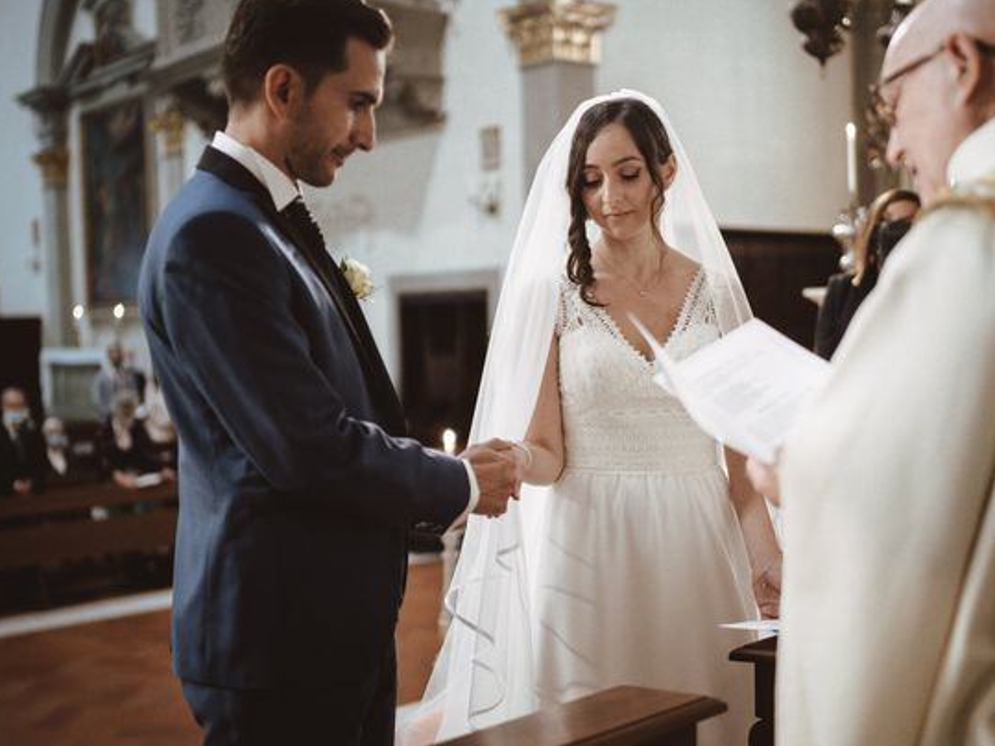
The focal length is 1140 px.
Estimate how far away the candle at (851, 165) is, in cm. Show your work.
Opposite edges: (850, 121), (851, 199)
Physical size ~ 34.9 cm
Apparent size = sqrt((851 - 850)**2 + (199 - 121)**2) = 78 px
Distance from the camera = focal length * physical size / apparent size = 1140 * 34.9 / 78 = 510.1 cm
